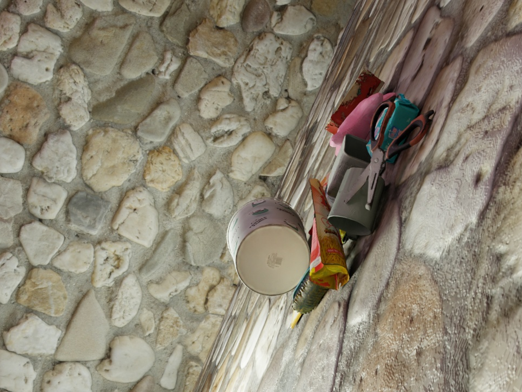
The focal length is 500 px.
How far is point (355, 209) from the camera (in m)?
0.90
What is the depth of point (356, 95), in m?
1.18
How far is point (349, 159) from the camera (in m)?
1.00
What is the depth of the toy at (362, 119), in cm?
112.5
